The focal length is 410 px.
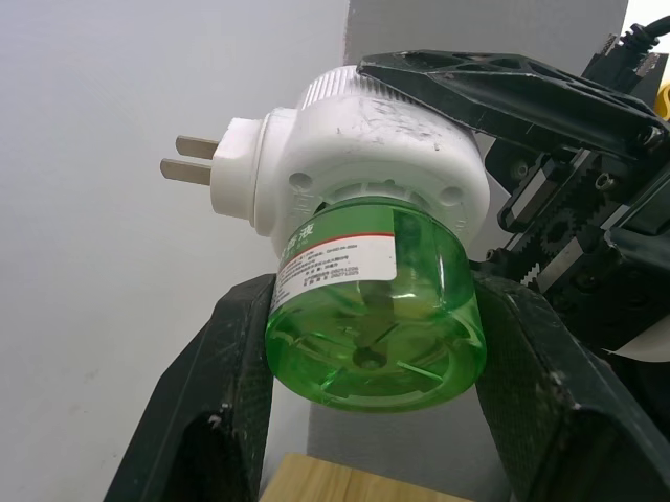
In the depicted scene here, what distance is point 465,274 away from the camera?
7.9 cm

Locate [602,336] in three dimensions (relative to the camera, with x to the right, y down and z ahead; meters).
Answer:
(0.071, 0.022, 0.108)

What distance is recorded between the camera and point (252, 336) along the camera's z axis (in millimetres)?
72

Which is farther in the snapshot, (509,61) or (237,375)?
(509,61)

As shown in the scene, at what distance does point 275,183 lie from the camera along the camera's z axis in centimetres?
9.1

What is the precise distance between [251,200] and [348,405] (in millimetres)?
50

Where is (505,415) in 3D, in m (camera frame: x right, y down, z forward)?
(0.030, 0.029, 0.071)

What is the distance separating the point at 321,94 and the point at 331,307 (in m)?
0.054

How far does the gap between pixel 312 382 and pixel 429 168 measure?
0.164 ft

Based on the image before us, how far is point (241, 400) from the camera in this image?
0.062 m

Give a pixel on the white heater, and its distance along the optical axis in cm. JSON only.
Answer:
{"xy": [366, 135], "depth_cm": 8.4}

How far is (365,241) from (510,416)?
0.128ft

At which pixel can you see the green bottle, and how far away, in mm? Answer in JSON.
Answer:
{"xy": [377, 304], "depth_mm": 69}

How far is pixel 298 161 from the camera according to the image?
86 mm

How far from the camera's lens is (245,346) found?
6.8cm

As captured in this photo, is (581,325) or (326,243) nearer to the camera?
(326,243)

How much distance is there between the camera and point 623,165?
3.62 inches

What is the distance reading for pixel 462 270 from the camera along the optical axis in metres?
0.079
